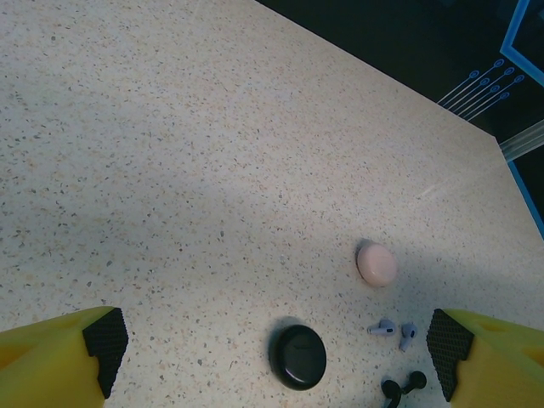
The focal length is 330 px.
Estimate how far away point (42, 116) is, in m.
0.261
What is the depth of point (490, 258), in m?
0.529
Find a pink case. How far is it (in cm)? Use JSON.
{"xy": [376, 263], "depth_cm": 35.4}
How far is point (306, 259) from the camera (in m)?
0.333
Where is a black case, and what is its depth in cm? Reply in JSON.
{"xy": [297, 357], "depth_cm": 25.9}
